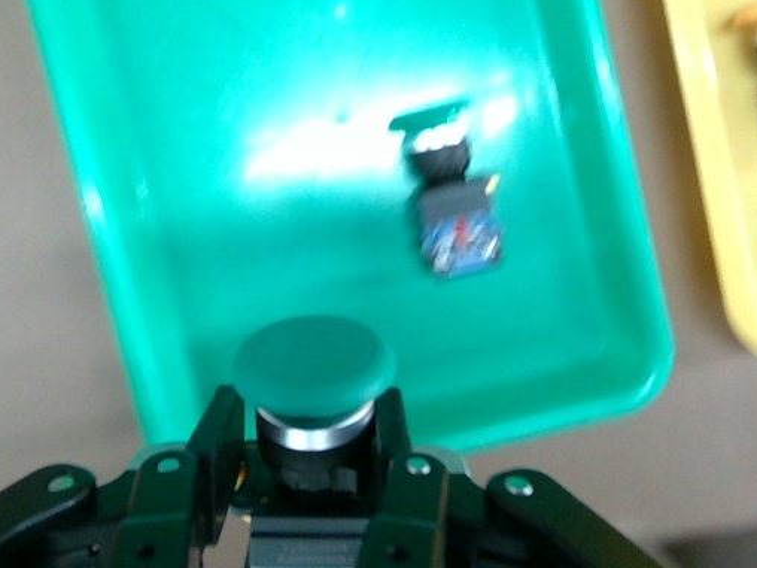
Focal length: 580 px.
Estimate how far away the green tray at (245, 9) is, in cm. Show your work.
Physical size ≈ 25.0 cm
Edge pixels: (77, 185), (612, 69)
Apparent size = √((612 - 77)² + (185 - 69)²) = 547 px
Depth = focal length · physical size / apparent size = 580 · 25.0 / 547 = 26.5 cm
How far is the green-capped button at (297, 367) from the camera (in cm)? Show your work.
Physical size ≈ 3.9 cm
Edge pixels: (234, 367), (394, 367)
Apparent size = 394 - 234 = 160 px
Depth = focal length · physical size / apparent size = 580 · 3.9 / 160 = 14.1 cm
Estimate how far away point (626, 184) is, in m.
0.264
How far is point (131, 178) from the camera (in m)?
0.284
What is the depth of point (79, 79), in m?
0.268
